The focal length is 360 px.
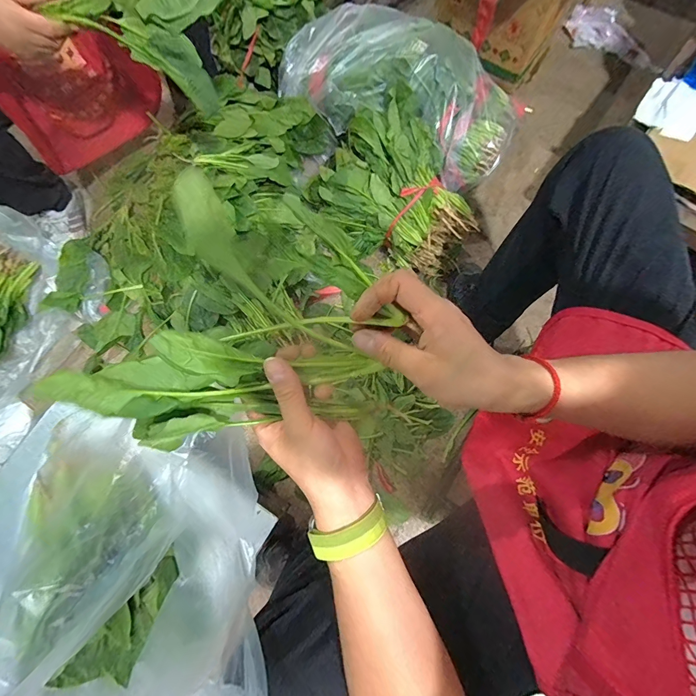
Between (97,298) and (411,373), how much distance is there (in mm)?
934

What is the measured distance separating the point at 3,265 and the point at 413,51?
3.822 feet

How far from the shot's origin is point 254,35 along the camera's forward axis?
100.5 cm

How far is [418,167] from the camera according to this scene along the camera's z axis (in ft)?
2.667

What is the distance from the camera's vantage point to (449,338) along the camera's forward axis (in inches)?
10.45

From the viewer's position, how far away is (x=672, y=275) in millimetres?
482

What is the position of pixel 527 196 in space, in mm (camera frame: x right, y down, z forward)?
(498, -419, 998)

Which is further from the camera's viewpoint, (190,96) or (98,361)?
(98,361)

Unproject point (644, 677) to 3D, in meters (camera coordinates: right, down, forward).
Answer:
(0.195, 0.217, 0.238)

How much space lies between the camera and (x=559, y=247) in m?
0.544

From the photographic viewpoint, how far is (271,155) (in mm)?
894

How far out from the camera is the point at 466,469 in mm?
487

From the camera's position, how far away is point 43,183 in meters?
0.833

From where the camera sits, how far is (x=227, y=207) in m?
0.841

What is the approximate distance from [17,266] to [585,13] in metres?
1.872

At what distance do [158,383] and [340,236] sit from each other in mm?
711

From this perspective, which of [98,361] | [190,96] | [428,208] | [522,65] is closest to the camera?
[190,96]

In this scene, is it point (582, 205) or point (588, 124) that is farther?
point (588, 124)

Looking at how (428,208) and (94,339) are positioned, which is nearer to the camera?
(428,208)

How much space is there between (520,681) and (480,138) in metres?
0.960

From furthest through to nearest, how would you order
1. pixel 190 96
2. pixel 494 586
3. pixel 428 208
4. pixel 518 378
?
pixel 428 208, pixel 190 96, pixel 494 586, pixel 518 378

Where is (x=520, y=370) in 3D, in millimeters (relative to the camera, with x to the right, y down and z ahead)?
(136, 18, 285)

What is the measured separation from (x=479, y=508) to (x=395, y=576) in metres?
0.170
